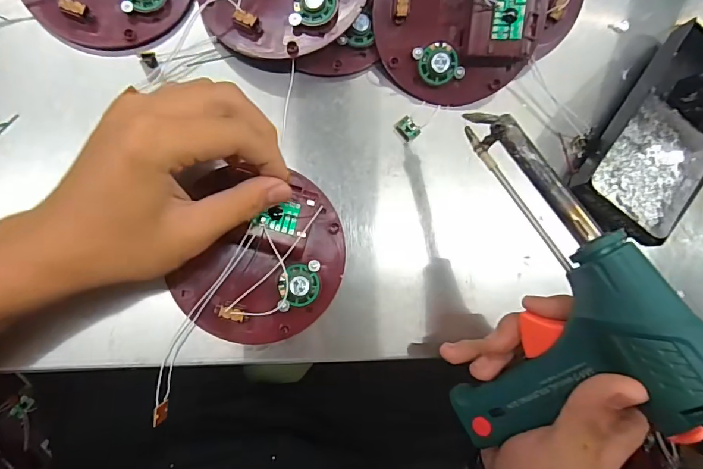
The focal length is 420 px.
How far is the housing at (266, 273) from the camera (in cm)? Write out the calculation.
Endpoints: (164, 279), (342, 279)
Actual span ≈ 12.1 cm
Apparent span = 342 - 164 = 178 px
Distance from the camera = focal length · actual span / apparent span = 420 · 12.1 / 178 = 28.6 cm
